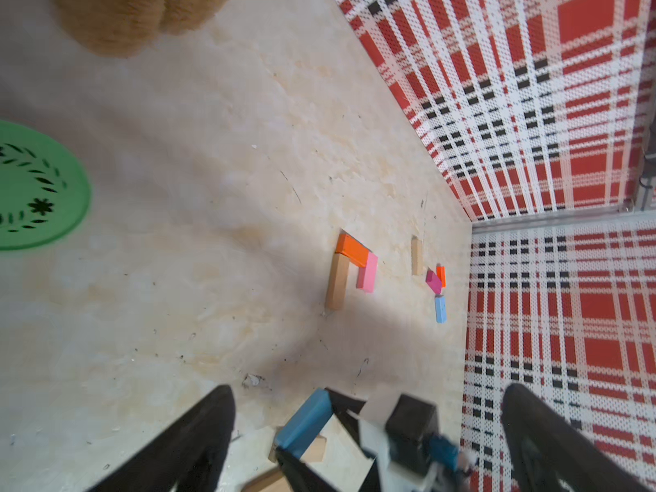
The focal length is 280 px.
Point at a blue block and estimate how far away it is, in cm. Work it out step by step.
Pixel: (302, 429)
Opposite edges: (295, 413), (319, 432)
Apparent size = sqrt((319 - 295)**2 + (432 - 413)**2) = 31 px
Real size ~ 2.8 cm
Distance = focal length * real size / apparent size = 280 * 2.8 / 31 = 25.3 cm
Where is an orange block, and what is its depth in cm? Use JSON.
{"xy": [351, 248], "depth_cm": 42.9}
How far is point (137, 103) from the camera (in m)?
0.238
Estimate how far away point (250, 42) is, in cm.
33.1
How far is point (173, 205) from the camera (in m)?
0.254
